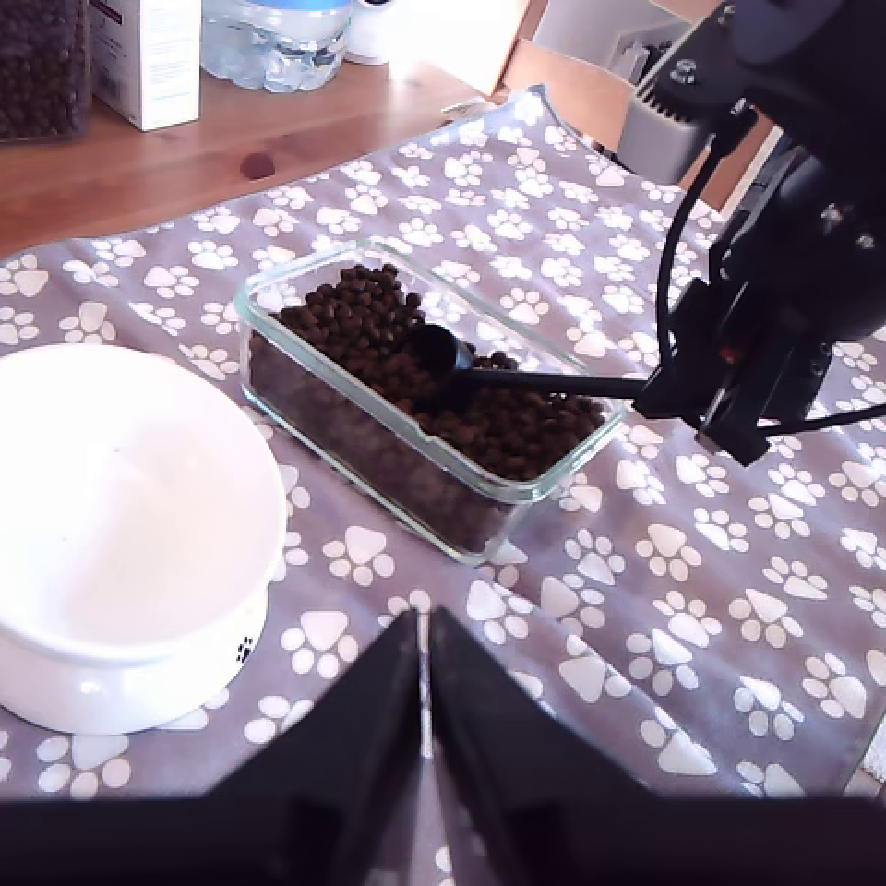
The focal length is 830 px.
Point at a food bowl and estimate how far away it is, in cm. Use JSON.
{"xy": [96, 499], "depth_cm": 33.5}
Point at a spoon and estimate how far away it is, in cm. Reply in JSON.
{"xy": [502, 375], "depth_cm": 42.6}
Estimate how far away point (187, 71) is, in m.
0.64
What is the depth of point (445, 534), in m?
0.39
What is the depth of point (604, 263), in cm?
63.6
